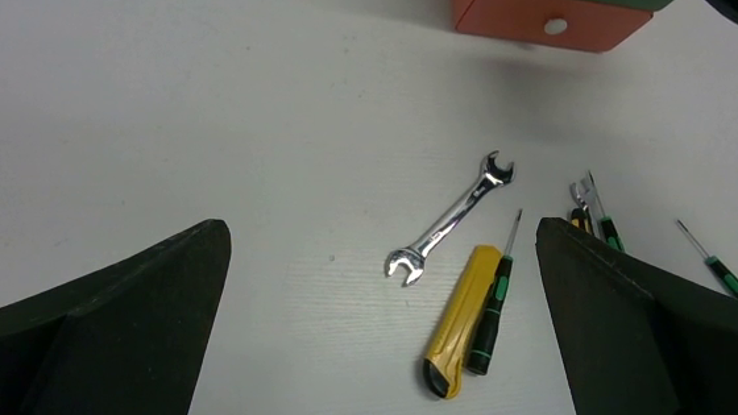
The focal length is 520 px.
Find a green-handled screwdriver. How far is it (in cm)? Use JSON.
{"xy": [481, 349], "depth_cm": 38.6}
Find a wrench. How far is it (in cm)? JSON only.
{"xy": [407, 257], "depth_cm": 40.6}
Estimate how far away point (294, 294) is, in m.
0.37
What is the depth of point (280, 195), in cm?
39.1
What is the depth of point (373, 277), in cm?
39.4
